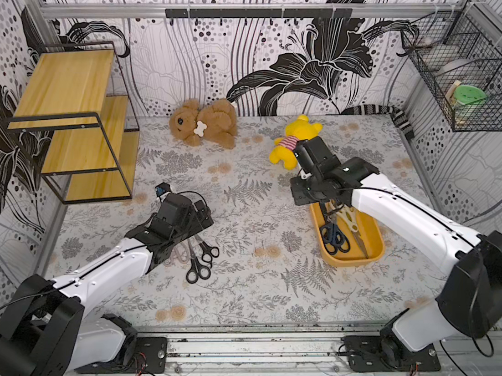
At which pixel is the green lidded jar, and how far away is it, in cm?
(465, 94), 81.2 cm
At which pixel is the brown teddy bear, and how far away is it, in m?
(216, 124), 1.080 m
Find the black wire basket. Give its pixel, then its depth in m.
(481, 82), 0.828 m
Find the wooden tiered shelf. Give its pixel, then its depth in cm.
(80, 95), 80.8 cm
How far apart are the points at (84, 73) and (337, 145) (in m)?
0.82
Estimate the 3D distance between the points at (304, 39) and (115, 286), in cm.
86.3
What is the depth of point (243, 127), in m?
1.21
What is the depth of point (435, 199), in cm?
106.0
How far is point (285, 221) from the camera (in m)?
0.97
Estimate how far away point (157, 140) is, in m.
1.17
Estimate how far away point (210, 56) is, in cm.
108.0
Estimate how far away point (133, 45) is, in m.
1.04
